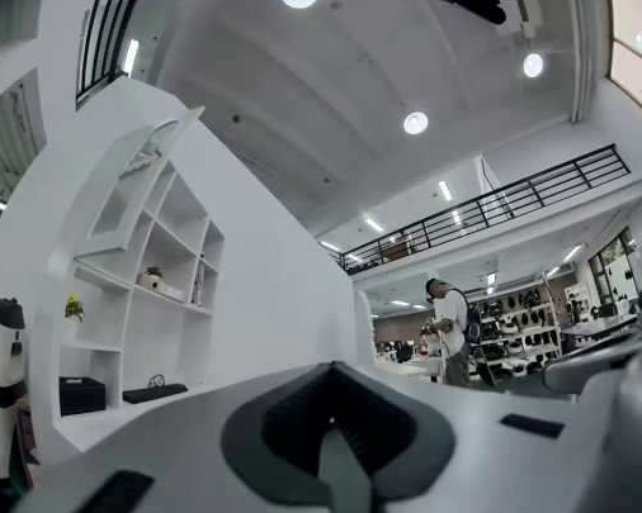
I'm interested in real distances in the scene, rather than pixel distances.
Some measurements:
Question: distance between the spot at [291, 264] and the spot at [297, 281]?
Answer: About 0.22 m.

Question: distance between the spot at [174, 257] and the spot at [281, 288]?
Answer: About 1.06 m.

Question: distance between the spot at [281, 229] and the spot at [379, 164]?
Answer: About 4.65 m.

Question: Is it the case that the spot at [281, 229] lies farther from the camera than the spot at [174, 257]? Answer yes or no.
Answer: yes

Question: Depth estimate for the spot at [314, 177], please.
Answer: Roughly 5.90 m from the viewpoint.

